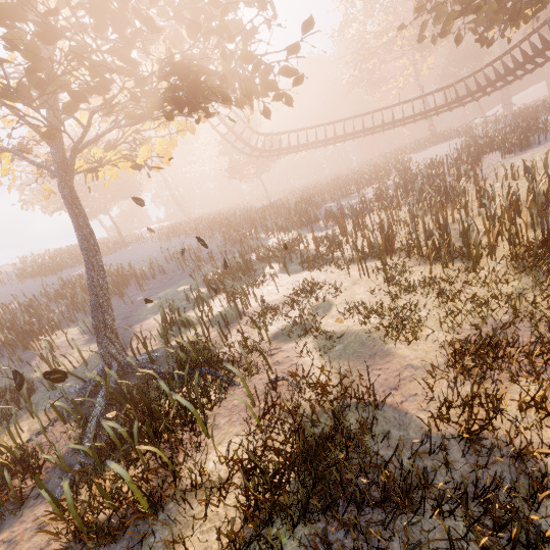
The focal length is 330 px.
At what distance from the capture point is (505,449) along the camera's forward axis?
3873mm

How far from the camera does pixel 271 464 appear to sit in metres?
4.96

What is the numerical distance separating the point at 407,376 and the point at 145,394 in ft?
19.0

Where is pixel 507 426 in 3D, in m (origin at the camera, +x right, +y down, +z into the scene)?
(3.13, 2.04, 4.16)

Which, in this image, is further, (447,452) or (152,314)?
(152,314)

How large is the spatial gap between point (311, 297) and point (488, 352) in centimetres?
605

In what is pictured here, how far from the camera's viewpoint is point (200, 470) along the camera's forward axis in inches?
197

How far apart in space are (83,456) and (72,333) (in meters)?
8.90

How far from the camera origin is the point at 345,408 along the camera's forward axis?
521 cm

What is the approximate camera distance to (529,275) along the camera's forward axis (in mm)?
7242

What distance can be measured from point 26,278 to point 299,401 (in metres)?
33.6

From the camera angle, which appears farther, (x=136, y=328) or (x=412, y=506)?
(x=136, y=328)

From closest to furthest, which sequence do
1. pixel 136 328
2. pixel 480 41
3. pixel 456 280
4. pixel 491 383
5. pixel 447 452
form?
1. pixel 447 452
2. pixel 491 383
3. pixel 456 280
4. pixel 136 328
5. pixel 480 41

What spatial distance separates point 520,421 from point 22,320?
17.6 metres

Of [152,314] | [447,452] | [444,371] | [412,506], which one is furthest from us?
[152,314]

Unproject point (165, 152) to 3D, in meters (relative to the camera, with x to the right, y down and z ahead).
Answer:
(-3.99, -4.48, 12.45)

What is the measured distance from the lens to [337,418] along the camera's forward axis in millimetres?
5347

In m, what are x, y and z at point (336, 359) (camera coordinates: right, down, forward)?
(1.35, 1.87, 7.00)

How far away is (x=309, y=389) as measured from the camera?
6238mm

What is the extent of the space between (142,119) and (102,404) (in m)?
7.11

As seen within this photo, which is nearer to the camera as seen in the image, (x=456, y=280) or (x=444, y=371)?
(x=444, y=371)

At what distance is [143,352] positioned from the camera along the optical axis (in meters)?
10.6

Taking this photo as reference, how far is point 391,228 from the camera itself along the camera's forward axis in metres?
12.9
